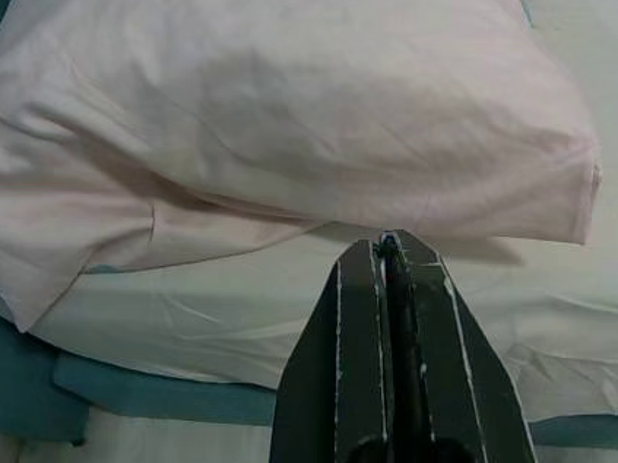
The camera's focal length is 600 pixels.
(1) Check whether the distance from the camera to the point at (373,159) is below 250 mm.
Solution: no
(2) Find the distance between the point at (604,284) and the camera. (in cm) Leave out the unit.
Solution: 37
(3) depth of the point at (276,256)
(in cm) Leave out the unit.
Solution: 41
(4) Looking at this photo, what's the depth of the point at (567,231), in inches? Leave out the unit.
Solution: 13
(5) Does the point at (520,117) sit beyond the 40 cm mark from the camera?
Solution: no
